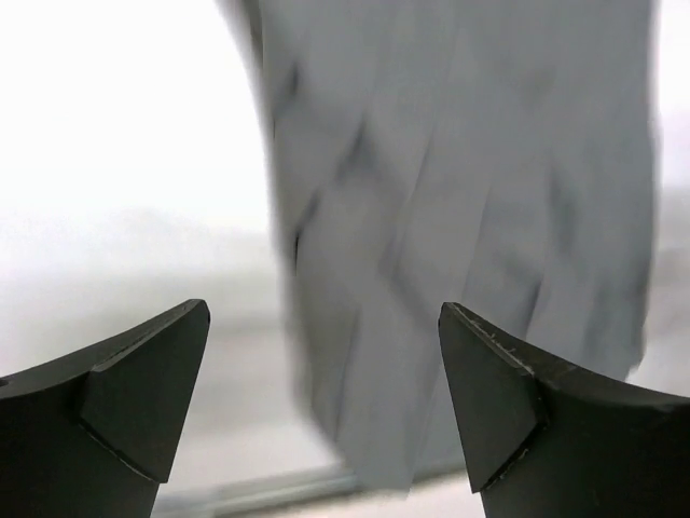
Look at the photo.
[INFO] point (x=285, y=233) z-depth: 11.0 in
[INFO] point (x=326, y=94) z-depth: 10.5 in
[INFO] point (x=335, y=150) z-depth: 10.9 in
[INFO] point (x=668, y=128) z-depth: 14.5 in
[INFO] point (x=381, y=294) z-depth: 12.3 in
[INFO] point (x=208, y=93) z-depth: 9.6 in
